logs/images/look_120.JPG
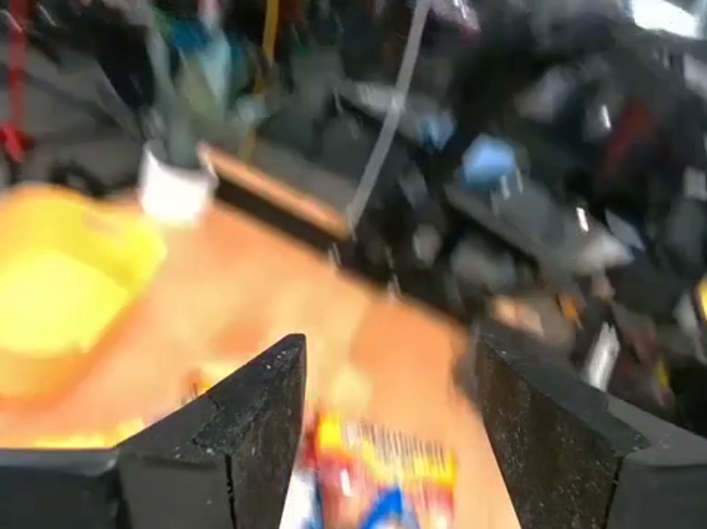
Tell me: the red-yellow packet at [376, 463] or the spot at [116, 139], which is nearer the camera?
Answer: red-yellow packet at [376, 463]
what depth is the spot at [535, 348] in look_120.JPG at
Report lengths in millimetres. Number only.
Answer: 683
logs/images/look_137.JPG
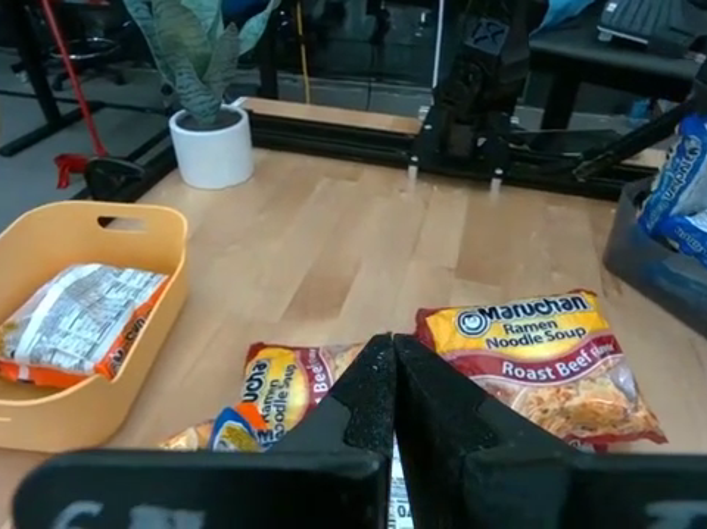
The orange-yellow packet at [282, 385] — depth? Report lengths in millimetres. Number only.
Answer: 329
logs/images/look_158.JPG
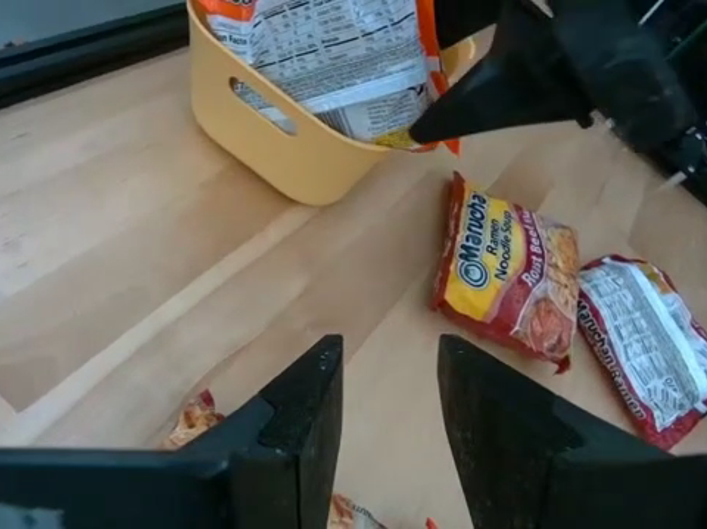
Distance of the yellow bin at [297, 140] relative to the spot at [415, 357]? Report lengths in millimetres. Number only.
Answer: 151
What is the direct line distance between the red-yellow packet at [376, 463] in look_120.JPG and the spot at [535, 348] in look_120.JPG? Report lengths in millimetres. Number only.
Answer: 389
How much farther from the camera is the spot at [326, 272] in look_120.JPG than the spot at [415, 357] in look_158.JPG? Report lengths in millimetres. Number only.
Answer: 443
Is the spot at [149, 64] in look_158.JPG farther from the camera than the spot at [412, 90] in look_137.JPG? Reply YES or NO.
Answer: NO
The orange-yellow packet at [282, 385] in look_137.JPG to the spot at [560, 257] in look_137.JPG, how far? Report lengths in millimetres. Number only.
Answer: 332
